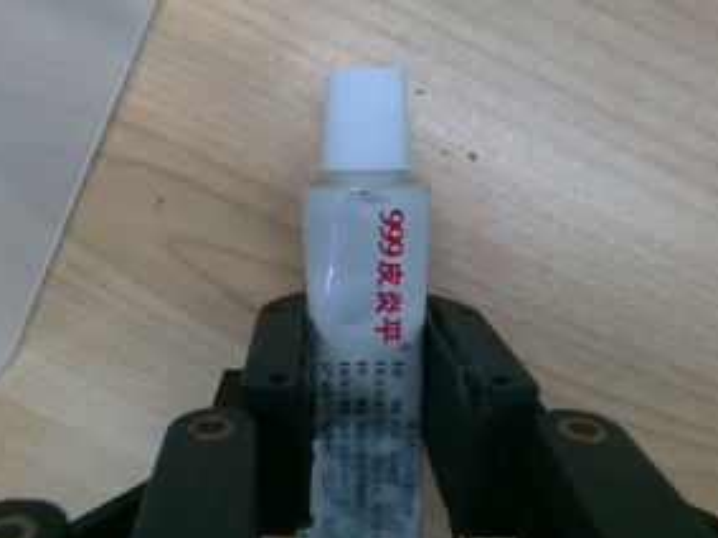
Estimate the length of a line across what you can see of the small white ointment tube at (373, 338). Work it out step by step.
True span ≈ 1.6 cm
Endpoints: (313, 337), (422, 339)
Apparent span = sqrt((422 - 313)^2 + (339 - 337)^2) = 109 px
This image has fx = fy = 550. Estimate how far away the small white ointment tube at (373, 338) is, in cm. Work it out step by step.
Distance = focal length * true span / apparent span = 550 * 1.6 / 109 = 8.1 cm
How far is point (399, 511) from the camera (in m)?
0.084
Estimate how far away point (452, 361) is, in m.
0.077
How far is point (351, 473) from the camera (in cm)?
8.4
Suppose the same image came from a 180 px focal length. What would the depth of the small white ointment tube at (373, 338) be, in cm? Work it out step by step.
Distance = focal length * true span / apparent span = 180 * 1.6 / 109 = 2.6 cm
